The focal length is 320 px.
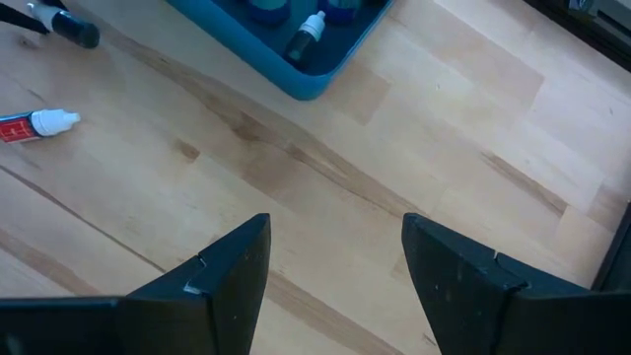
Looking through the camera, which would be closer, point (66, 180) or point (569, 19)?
point (66, 180)

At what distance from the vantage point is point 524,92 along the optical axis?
279 millimetres

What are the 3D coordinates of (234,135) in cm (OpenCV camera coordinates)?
(-6.2, -3.1, 24.8)

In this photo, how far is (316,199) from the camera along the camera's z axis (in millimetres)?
248

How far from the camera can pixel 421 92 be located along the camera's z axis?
26.9 centimetres

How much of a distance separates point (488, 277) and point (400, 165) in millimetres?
200

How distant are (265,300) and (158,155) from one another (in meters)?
0.134

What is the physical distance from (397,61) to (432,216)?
13.1 centimetres

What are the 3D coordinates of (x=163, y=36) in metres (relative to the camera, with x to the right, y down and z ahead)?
(-0.120, -0.110, 0.251)

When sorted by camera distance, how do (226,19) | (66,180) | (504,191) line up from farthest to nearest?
(504,191), (66,180), (226,19)

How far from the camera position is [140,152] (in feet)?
0.783

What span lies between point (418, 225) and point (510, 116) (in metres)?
0.237

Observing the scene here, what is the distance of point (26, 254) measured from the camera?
222 mm

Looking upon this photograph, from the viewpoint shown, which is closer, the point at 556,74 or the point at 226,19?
the point at 226,19

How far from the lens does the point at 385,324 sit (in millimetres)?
242

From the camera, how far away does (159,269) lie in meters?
0.230

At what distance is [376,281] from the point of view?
9.66 inches

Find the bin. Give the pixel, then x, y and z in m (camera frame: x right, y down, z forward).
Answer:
(295, 73), at (-0.012, -0.061, 0.192)
